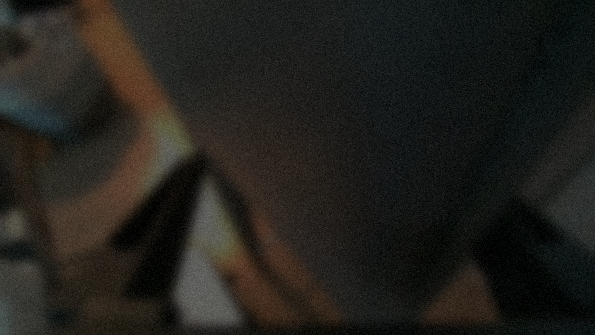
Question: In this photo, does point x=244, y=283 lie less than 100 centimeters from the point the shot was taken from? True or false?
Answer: True.

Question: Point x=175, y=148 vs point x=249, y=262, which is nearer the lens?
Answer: Looks like point x=249, y=262.

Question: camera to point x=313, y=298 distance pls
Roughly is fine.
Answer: Point x=313, y=298 sits about 72 centimeters away.

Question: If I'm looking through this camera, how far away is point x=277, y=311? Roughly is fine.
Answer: It's 72 centimeters away.

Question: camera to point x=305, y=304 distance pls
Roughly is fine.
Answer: It's about 72 centimeters away.

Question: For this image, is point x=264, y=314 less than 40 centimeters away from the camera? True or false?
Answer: False.

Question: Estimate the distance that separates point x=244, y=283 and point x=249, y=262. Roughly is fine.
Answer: 6 centimeters

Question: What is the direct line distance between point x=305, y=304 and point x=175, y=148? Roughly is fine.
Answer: Estimated: 75 centimeters.

